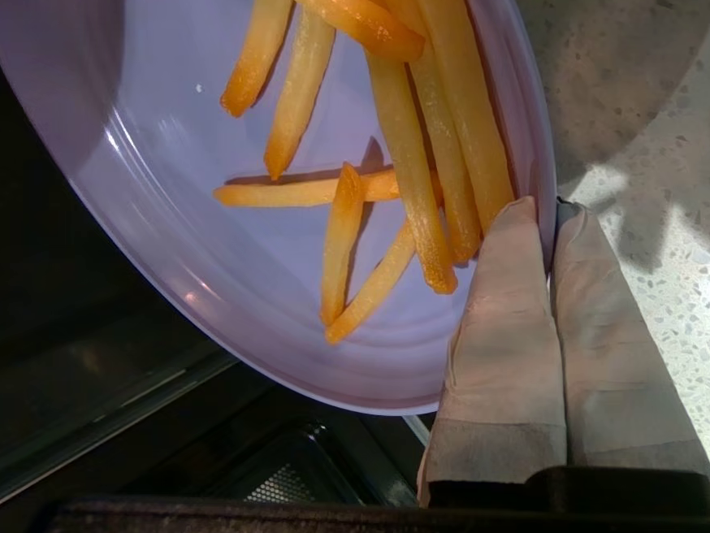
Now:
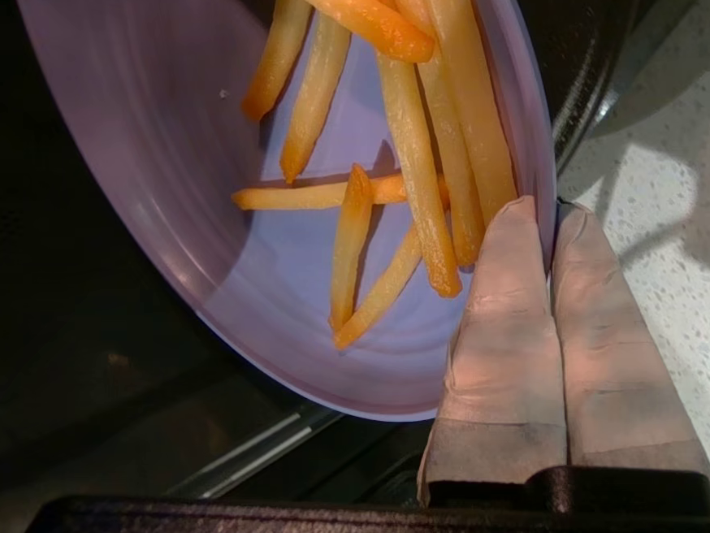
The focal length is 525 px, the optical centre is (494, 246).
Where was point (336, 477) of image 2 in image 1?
[198, 447]
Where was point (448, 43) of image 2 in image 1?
moved
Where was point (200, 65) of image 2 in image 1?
out of view
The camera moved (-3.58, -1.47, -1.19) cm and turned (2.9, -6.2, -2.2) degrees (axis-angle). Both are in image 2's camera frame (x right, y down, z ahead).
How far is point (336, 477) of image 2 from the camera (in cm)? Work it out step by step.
In image 1: (198, 447)
Lens distortion: small
Corrected for the turn = (198, 447) rotated by (-2.9, 6.2, 2.2) degrees = (256, 456)
Shift in x = 256 - 336 = -80 px
Pixels from centre = 256 - 494 = -238 px
Depth = (focal length * move right - pixels from centre * move ahead) / shift = (525 * (-3.58) - (-238) * (-1.19)) / (-80) = (-1879.5 - 283.22) / (-80) = -2162.72 / (-80) = 27.0 cm
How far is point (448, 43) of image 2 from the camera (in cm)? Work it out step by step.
In image 1: it moved, so can't triangulate
Depth ~ 11.5 cm
